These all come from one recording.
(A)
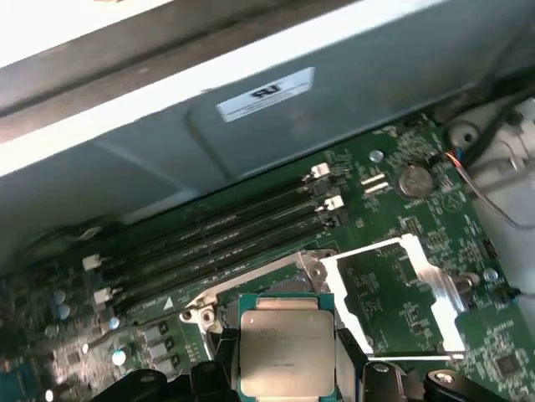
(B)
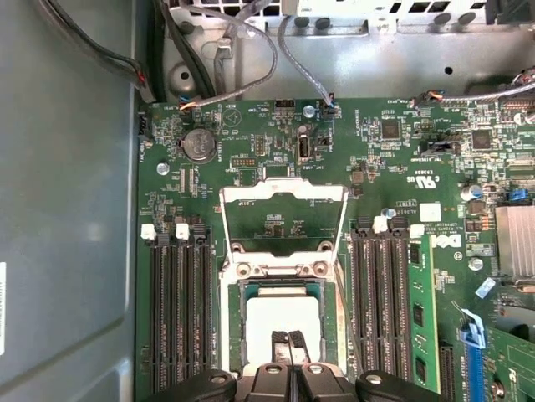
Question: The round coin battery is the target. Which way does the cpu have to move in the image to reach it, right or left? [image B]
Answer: left

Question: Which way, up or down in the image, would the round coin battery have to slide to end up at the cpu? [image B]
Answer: down

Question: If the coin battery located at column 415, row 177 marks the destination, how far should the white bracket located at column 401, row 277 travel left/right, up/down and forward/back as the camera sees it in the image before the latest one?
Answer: 0.9 centimeters to the right, then 6.1 centimeters up, then 0.0 centimeters back

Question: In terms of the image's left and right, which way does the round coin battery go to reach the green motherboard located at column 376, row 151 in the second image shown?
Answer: right

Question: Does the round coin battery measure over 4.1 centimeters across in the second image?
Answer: no

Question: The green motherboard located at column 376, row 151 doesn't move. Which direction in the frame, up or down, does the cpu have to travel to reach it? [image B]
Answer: up

